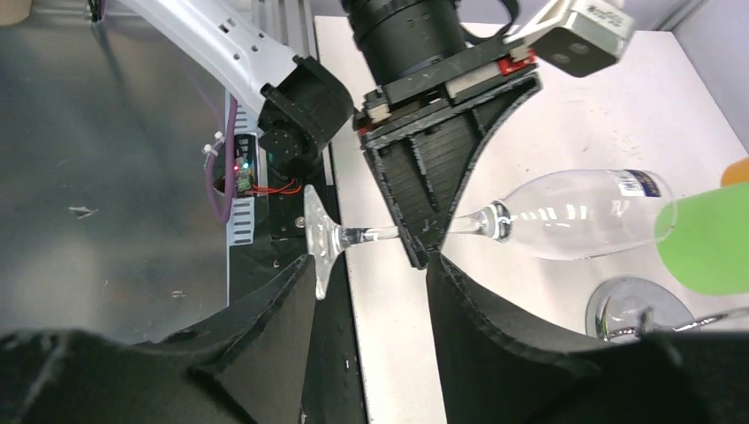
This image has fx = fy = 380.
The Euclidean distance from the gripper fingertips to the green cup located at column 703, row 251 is 0.272m.
